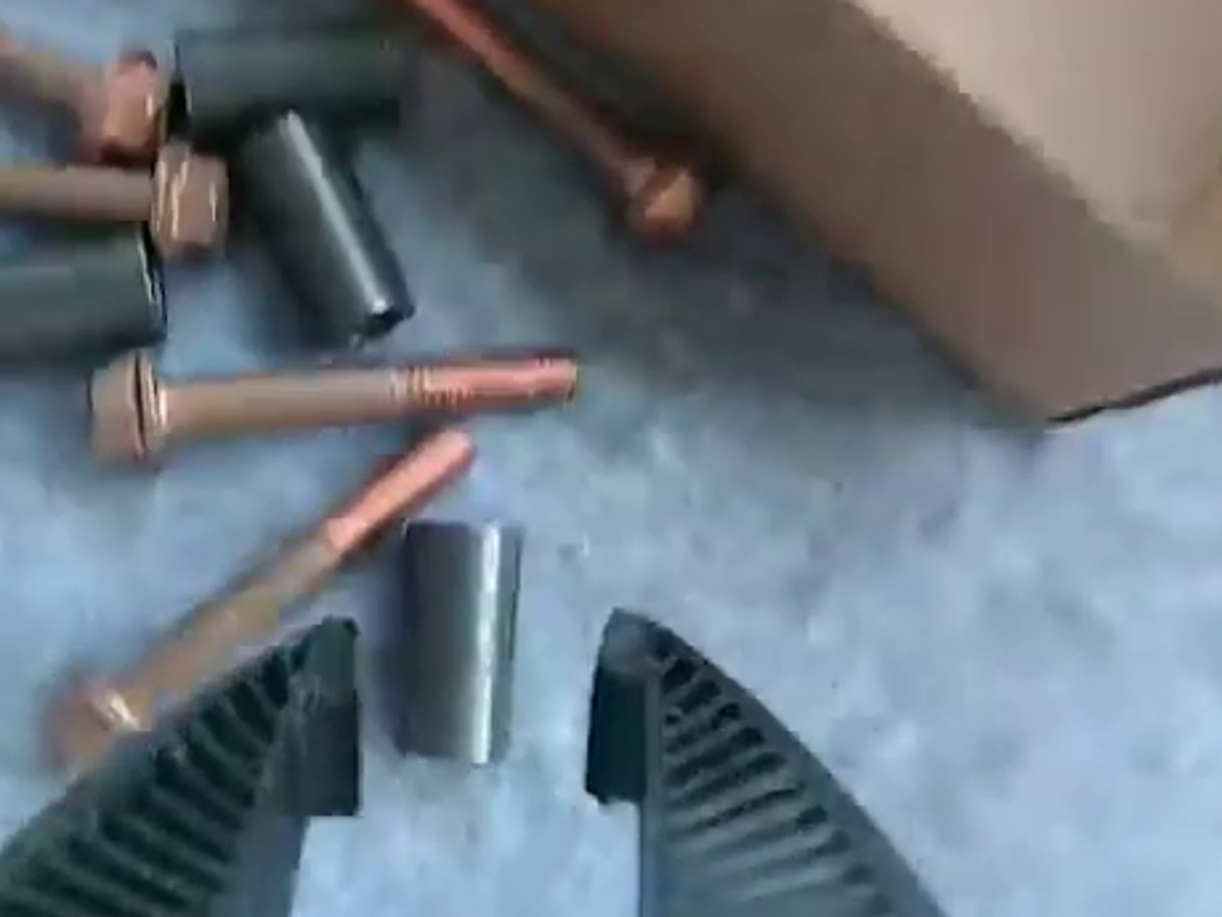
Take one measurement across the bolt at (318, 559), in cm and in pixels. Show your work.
Actual size ≈ 7.5 cm
Endpoints: (53, 749), (472, 449)
Size in the image = √((472 - 53)² + (749 - 449)²) = 515 px
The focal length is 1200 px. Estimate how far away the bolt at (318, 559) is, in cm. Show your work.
Distance from the camera = focal length · actual size / size in the image = 1200 · 7.5 / 515 = 17.5 cm
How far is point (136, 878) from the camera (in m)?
0.09
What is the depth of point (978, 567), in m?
0.20
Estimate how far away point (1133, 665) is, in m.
0.20
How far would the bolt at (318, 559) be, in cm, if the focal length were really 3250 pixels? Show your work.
Distance from the camera = focal length · actual size / size in the image = 3250 · 7.5 / 515 = 47.3 cm
